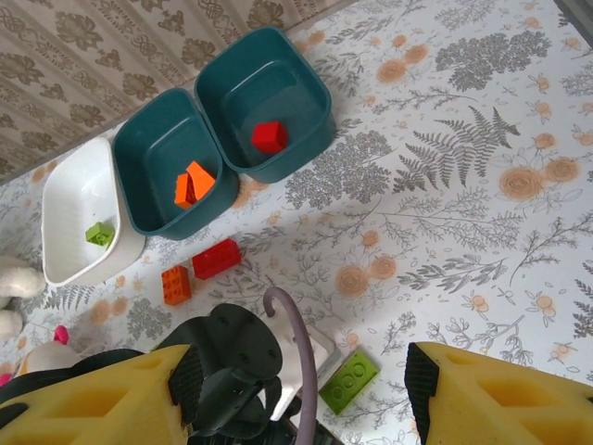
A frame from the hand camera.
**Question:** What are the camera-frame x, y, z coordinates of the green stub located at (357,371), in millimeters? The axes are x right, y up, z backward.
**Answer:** (61, -158, -382)

